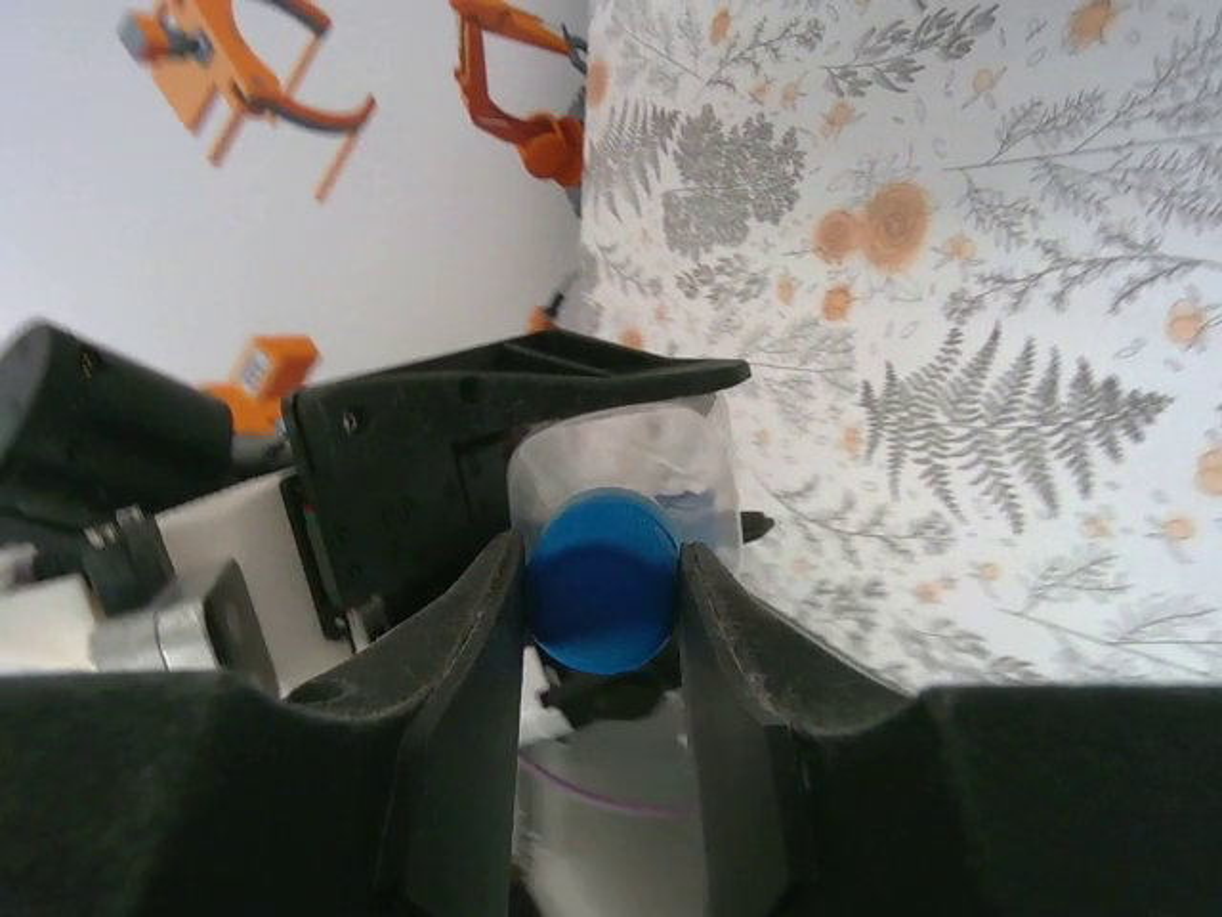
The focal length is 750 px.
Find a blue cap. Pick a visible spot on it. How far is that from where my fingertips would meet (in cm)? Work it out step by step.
Where the fingertips would meet: at (605, 552), depth ≈ 14.9 cm
Blue cap: at (604, 562), depth ≈ 13.6 cm
Forward = object depth - fingertip depth = 13.6 - 14.9 = -1.3 cm
Right of the fingertips ≈ 0.0 cm
Down from the fingertips ≈ 0.0 cm
Distance = √(forward² + right² + down²) = √((-1.3)² + 0.0² + 0.0²) = 1.3 cm
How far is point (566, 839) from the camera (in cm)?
89.1
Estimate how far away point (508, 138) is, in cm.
72.4
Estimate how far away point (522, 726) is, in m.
0.479
